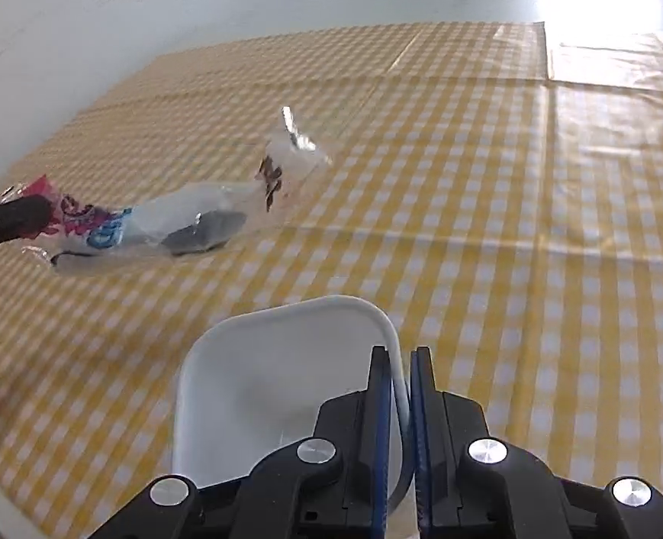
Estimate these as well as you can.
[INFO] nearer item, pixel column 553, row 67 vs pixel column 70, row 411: Pixel column 70, row 411
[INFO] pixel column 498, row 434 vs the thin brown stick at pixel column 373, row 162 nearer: Not in this picture
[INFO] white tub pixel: column 278, row 369
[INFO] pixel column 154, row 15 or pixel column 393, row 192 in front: Pixel column 393, row 192
